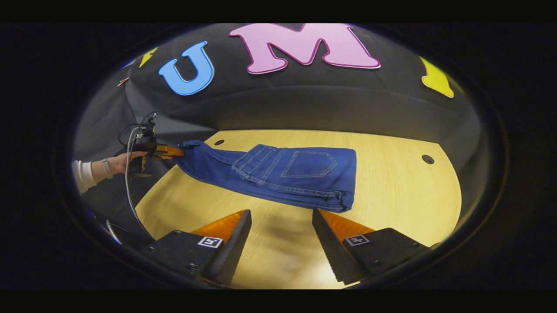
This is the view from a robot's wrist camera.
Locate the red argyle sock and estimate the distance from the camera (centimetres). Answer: no red argyle sock in this image
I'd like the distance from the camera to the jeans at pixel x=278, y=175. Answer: 32.5 centimetres
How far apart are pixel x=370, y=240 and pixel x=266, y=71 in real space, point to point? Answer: 41.7 centimetres
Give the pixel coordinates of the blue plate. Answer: can't see any blue plate
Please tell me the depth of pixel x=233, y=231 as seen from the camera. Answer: 9.4 centimetres
